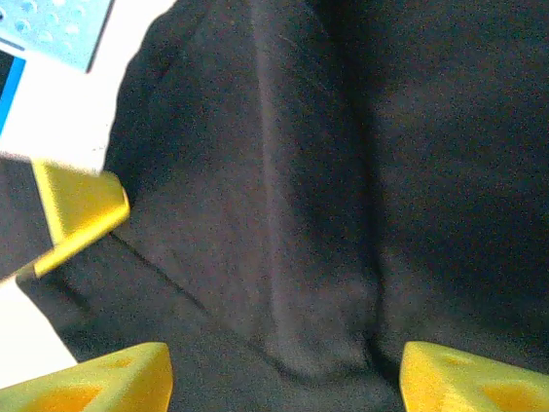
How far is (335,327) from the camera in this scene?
14.4 cm

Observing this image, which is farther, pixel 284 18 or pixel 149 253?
pixel 149 253

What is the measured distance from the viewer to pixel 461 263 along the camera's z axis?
129mm

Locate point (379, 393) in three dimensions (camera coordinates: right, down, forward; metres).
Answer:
(0.039, 0.069, 0.137)

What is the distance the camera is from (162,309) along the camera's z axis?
218mm

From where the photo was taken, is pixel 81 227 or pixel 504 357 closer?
pixel 504 357

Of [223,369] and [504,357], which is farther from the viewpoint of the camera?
[223,369]

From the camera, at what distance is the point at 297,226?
0.15 m

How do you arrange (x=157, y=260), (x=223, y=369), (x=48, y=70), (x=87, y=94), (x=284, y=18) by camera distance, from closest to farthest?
(x=284, y=18)
(x=223, y=369)
(x=157, y=260)
(x=87, y=94)
(x=48, y=70)

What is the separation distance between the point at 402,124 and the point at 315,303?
0.08 meters

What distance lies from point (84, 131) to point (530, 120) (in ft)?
1.02

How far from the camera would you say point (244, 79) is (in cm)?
21.2

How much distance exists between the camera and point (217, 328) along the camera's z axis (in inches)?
7.51

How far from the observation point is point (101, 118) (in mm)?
302

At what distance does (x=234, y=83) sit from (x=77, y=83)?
0.651ft

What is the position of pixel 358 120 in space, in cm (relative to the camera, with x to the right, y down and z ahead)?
(3.6, -3.6, 16.3)

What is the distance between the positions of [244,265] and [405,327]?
8.2cm

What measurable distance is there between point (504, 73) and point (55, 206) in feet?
0.55

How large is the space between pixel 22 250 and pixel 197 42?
0.17 metres

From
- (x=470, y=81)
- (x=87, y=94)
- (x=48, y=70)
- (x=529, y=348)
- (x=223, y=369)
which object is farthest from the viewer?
(x=48, y=70)

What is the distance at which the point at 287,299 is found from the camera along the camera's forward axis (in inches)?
6.08

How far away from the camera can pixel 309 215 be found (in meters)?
0.15

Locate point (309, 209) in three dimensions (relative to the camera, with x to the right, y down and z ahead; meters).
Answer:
(0.014, 0.002, 0.152)
